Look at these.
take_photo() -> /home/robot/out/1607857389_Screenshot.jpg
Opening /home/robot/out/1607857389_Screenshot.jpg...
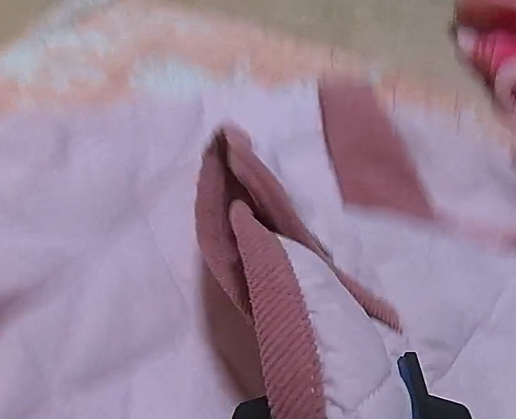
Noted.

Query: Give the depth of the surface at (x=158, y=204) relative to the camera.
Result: It's 221mm away.
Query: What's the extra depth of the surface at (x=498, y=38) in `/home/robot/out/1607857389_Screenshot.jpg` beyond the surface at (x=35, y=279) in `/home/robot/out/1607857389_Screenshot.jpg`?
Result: Estimated 377mm.
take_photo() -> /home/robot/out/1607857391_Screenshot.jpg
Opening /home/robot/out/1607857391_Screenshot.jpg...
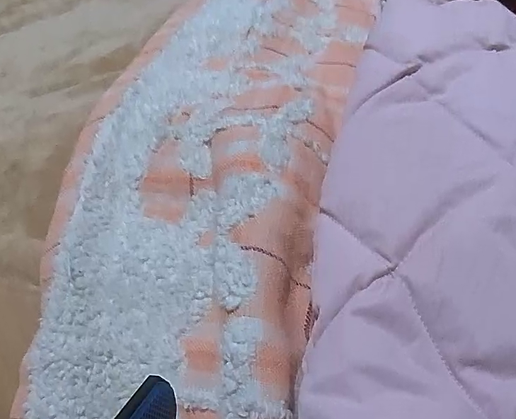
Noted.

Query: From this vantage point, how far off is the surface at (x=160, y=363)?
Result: Depth: 143mm.
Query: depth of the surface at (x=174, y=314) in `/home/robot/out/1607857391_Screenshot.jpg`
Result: Roughly 152mm from the viewpoint.
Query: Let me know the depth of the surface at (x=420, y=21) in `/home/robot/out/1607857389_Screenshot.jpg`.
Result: The camera is 713mm from the surface at (x=420, y=21) in `/home/robot/out/1607857389_Screenshot.jpg`.
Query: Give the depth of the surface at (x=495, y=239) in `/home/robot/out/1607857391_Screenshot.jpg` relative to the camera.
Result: Close to 123mm.
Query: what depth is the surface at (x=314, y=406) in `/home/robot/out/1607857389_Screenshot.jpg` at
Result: Roughly 79mm.
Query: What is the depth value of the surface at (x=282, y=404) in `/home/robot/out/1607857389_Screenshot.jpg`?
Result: The camera is 82mm from the surface at (x=282, y=404) in `/home/robot/out/1607857389_Screenshot.jpg`.
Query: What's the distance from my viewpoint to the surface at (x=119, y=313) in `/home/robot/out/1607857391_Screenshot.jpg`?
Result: The surface at (x=119, y=313) in `/home/robot/out/1607857391_Screenshot.jpg` sits about 155mm away.
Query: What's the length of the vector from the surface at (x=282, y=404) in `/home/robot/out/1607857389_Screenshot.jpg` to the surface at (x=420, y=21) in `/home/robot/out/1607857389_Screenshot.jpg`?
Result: I get 795mm.
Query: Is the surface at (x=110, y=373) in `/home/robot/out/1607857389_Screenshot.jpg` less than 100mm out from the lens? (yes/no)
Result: no
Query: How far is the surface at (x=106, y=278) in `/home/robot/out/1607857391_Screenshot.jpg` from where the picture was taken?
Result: The depth is 165mm.
